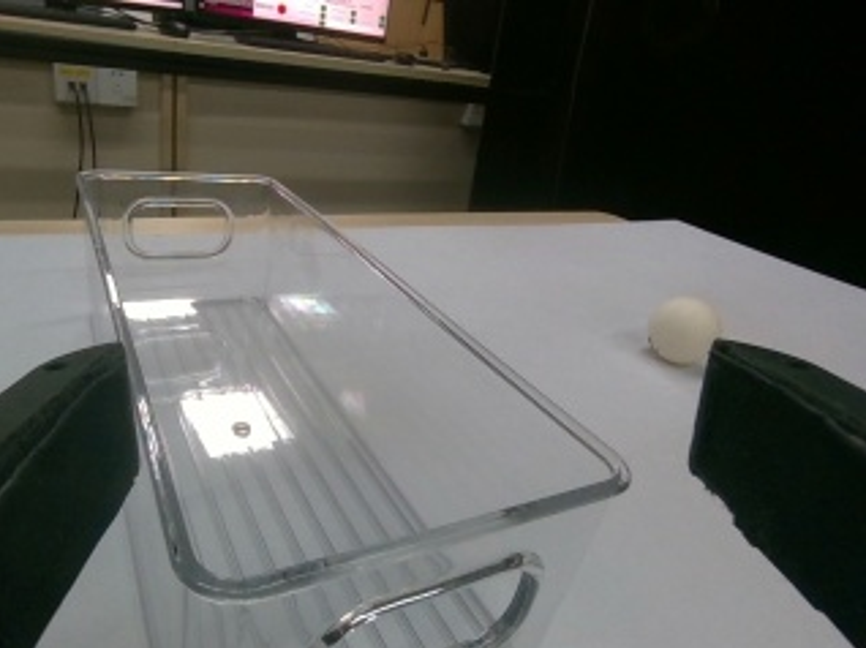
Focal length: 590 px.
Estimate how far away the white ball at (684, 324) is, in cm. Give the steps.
Real size ~ 3.8 cm
Edges: (684, 298), (684, 363)
Apparent size = 363 - 298 = 65 px
Distance from the camera = focal length * real size / apparent size = 590 * 3.8 / 65 = 34.5 cm
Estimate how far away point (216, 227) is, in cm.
32.5
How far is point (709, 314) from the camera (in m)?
0.34
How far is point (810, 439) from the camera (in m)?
0.06
